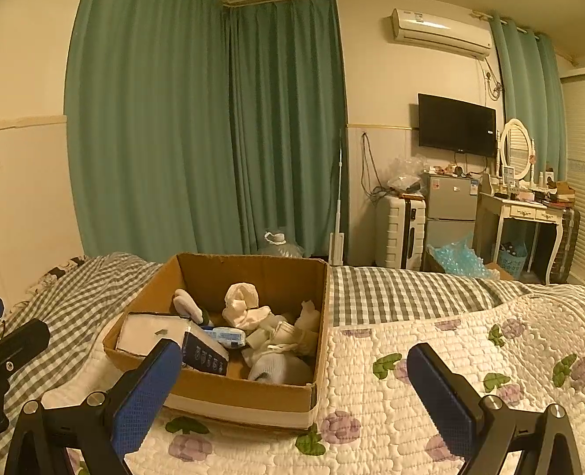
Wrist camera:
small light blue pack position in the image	(228, 336)
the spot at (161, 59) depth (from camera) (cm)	108.0
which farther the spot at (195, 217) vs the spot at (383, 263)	spot at (383, 263)
